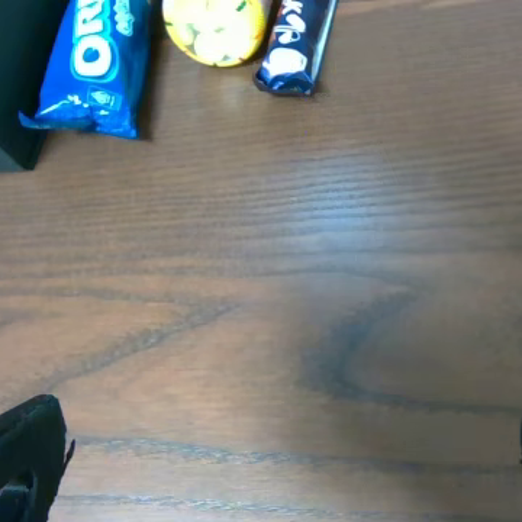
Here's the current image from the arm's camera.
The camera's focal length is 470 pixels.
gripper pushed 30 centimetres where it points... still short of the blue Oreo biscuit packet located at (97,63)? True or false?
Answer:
false
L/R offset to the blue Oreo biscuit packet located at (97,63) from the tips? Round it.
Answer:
left: 10 centimetres
